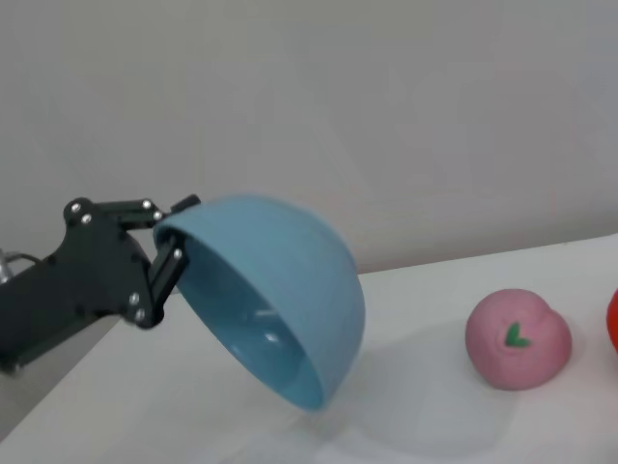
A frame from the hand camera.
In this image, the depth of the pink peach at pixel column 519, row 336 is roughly 0.364 m.
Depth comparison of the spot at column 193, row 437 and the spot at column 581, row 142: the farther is the spot at column 193, row 437.
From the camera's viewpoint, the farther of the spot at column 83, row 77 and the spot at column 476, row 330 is the spot at column 83, row 77.
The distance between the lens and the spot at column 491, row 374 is 0.374 m.
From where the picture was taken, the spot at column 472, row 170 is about 0.509 m away.
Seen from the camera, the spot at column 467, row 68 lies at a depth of 0.454 m.
